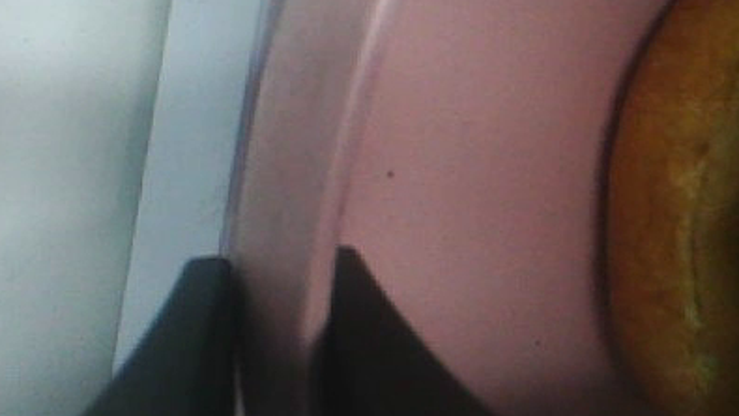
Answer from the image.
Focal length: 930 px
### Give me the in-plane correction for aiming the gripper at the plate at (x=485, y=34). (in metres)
0.03 meters to the right, 0.03 meters up

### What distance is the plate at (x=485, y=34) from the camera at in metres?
Roughly 0.14 meters

